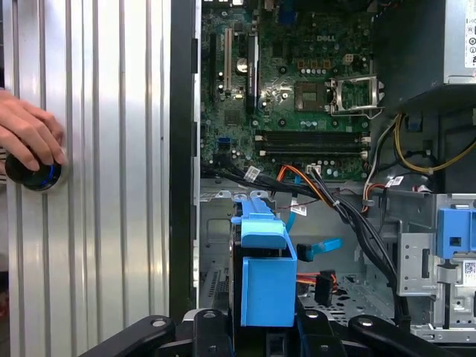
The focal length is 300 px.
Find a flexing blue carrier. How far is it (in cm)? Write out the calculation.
Position in the image: (268, 293)
Edge pixels: (242, 265), (296, 260)
Size in pixels = √((296 - 242)² + (265 - 260)²) = 54 px
Actual size ≈ 2.1 cm
Depth = focal length · actual size / size in pixels = 300 · 2.1 / 54 = 11.7 cm
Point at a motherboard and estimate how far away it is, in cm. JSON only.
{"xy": [288, 87], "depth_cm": 41.9}
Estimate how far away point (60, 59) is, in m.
0.438
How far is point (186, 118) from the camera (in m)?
0.264
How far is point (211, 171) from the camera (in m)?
0.383
